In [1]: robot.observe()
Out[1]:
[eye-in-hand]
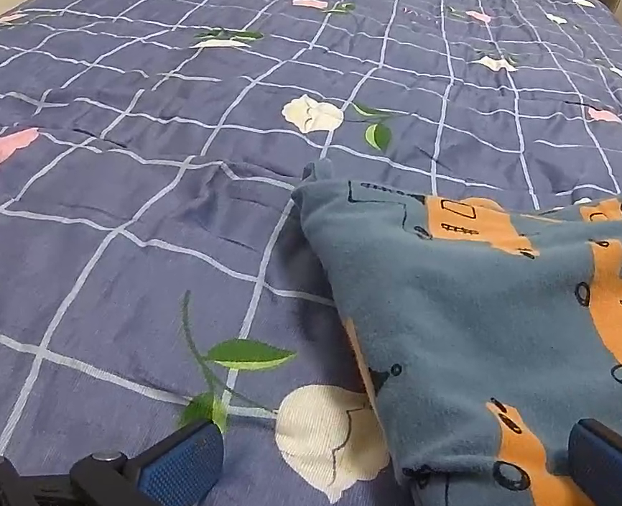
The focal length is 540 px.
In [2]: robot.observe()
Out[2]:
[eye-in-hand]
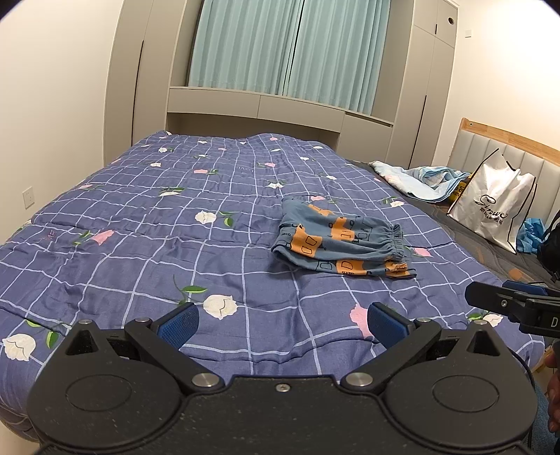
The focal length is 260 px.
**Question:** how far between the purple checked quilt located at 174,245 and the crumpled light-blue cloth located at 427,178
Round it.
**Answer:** 132 centimeters

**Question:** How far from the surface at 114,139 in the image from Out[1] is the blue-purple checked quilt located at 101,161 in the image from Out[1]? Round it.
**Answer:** Close to 3 centimeters.

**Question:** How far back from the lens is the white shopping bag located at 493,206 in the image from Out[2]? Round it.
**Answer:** 72 centimeters from the camera.

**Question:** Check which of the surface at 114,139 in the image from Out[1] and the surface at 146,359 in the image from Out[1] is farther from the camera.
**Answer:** It would be the surface at 114,139 in the image from Out[1].

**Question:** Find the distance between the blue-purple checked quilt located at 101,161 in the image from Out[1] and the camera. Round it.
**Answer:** Roughly 27 centimeters.

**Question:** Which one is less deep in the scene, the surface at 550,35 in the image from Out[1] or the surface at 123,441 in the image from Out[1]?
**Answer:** Looks like the surface at 123,441 in the image from Out[1].

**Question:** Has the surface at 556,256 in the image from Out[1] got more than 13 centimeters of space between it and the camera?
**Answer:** Yes

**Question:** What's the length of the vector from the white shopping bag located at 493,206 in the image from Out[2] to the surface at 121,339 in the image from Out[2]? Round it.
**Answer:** 106 centimeters

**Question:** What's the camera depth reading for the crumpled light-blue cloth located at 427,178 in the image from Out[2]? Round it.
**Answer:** I'd estimate 123 centimeters.

